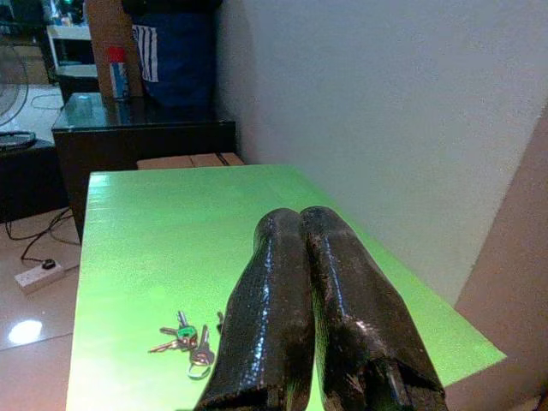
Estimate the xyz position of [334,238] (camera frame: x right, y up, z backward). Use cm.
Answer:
(1.3, -0.8, -7.9)

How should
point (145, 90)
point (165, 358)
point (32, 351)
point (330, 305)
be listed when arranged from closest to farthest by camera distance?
point (330, 305) → point (165, 358) → point (32, 351) → point (145, 90)

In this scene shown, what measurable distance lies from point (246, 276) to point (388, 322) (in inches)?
1.09

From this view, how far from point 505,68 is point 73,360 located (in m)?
0.526

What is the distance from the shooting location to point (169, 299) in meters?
0.422

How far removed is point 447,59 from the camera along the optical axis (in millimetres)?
410

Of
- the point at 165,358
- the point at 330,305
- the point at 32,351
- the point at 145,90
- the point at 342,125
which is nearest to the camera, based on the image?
the point at 330,305

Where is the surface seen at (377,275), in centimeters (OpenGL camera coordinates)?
(2.1, -1.4, -7.0)

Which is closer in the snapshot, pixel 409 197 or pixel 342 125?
pixel 409 197

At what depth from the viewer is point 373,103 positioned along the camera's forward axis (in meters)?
0.537

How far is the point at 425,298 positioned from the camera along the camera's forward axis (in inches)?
18.20

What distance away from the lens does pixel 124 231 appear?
0.537 meters

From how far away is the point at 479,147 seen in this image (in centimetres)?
39.0

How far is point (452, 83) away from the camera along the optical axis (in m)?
0.409

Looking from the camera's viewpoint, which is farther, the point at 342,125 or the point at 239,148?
the point at 239,148

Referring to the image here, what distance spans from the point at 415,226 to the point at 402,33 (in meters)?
0.265

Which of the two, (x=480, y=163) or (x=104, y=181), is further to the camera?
(x=104, y=181)

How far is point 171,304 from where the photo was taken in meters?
0.415

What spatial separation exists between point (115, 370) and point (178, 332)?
0.226 ft

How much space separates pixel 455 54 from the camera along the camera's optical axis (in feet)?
1.313

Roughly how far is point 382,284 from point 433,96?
43.6 cm

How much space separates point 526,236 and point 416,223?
126 mm

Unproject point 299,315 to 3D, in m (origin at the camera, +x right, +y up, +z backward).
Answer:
(0.004, -0.019, -0.061)
